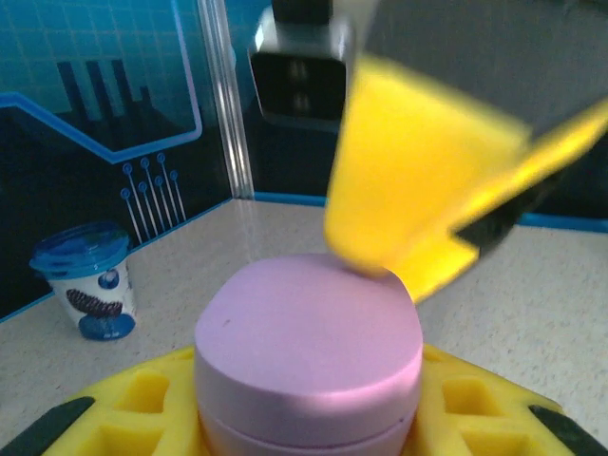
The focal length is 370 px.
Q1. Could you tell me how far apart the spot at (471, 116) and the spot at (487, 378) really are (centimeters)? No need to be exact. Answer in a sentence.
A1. The estimated distance from the spot at (487, 378) to the spot at (471, 116) is 5 cm.

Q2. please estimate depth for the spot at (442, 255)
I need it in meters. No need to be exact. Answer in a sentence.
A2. From the viewpoint of this photo, the spot at (442, 255) is 0.14 m away.

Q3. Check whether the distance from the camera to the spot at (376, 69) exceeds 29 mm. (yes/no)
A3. yes

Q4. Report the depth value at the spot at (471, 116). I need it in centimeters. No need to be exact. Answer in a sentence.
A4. The spot at (471, 116) is at a depth of 6 cm.

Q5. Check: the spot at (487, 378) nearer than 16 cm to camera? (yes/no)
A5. yes

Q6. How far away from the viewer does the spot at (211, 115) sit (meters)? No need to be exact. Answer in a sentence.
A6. Seen from the camera, the spot at (211, 115) lies at a depth of 0.79 m.

